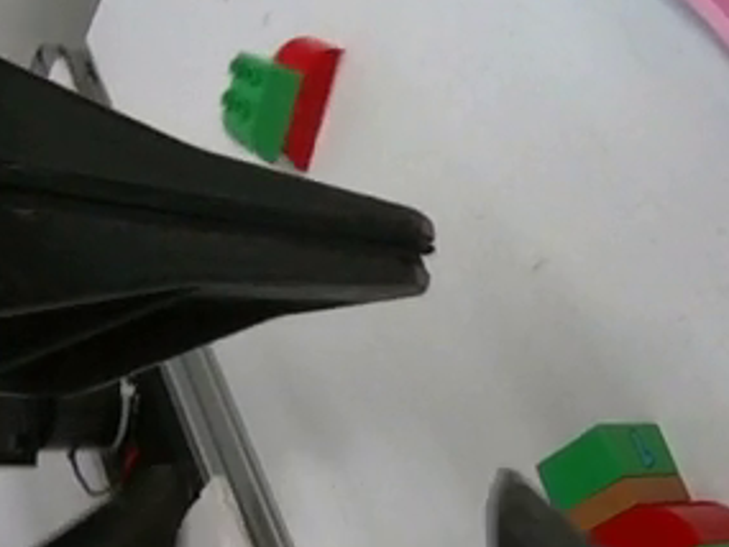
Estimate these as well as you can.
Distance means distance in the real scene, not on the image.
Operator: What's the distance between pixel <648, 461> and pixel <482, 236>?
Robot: Around 129 mm, point to point.
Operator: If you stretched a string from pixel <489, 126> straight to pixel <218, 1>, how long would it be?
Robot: The distance is about 256 mm.
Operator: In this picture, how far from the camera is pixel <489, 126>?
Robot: About 420 mm.
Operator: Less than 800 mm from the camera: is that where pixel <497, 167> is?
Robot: yes
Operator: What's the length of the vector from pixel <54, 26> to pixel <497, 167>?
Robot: The distance is about 520 mm.
